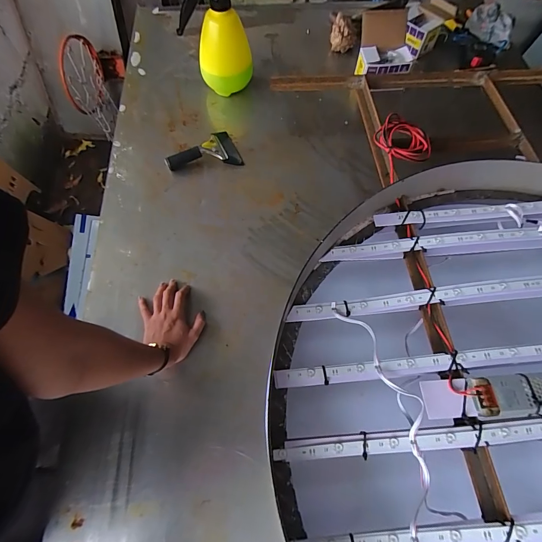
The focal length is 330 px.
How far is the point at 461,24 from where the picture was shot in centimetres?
109.7

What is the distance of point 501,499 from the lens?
0.440 meters

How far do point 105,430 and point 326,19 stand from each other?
4.308 feet

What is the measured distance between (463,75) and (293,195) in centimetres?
56.2

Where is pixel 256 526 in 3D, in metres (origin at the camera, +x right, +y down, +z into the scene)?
(-0.021, 0.377, 0.491)

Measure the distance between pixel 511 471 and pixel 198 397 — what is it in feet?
1.712

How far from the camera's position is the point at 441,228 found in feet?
2.095

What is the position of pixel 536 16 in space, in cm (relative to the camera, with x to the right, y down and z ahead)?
(147.1, -141.1, 183.8)

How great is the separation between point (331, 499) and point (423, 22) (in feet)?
4.081

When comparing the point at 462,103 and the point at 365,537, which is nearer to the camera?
the point at 365,537

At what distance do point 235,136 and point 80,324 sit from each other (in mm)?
682

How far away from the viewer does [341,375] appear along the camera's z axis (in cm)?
51.2

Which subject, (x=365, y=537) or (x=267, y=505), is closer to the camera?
(x=365, y=537)

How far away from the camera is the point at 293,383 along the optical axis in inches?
20.06

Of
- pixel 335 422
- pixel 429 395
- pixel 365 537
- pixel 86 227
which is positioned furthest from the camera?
pixel 86 227

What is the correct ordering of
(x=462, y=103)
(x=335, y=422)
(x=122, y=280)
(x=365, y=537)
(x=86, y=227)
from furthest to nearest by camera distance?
(x=86, y=227) > (x=462, y=103) > (x=122, y=280) > (x=335, y=422) > (x=365, y=537)

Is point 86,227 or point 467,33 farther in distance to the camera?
point 86,227

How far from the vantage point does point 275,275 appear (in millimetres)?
682

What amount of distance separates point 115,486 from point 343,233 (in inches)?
22.52

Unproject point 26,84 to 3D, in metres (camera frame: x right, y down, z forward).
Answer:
(-1.286, -0.981, 1.749)

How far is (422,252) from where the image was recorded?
599mm

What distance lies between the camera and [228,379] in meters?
0.595

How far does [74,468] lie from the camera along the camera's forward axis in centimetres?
53.3
